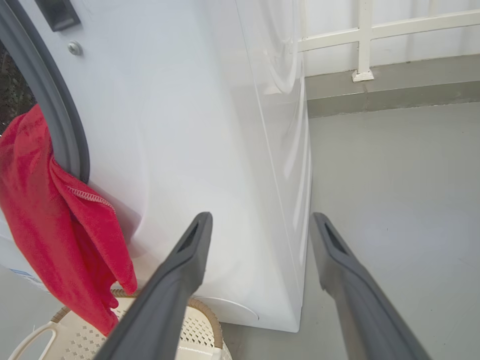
**Question:** depth from camera for the red clothes @ x=58, y=225
In mm, please.
**Answer:** Approximately 245 mm.

**Question:** Give an estimate of the overall length of the red clothes @ x=58, y=225. In mm, please.
**Answer:** Around 216 mm long.

